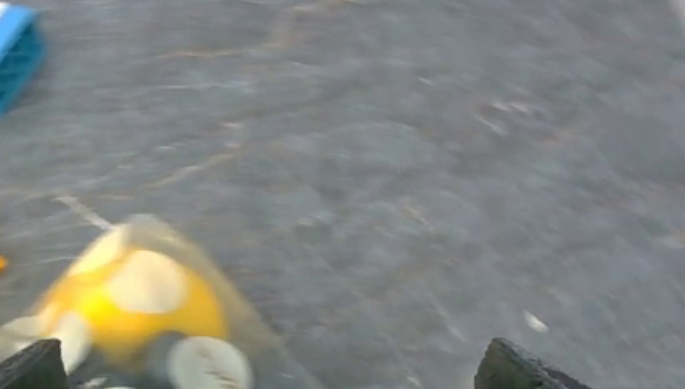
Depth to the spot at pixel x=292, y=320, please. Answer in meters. Roughly 0.347m.
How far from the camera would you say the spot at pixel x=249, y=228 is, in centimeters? The camera is 37.9cm from the spot at pixel x=249, y=228.
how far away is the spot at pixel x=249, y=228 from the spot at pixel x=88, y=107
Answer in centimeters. They're about 13.3cm apart.
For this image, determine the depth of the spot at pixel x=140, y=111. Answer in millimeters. Roughly 426mm.
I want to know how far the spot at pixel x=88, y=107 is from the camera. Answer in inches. The spot at pixel x=88, y=107 sits about 16.7in away.
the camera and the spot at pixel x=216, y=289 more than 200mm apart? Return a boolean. true
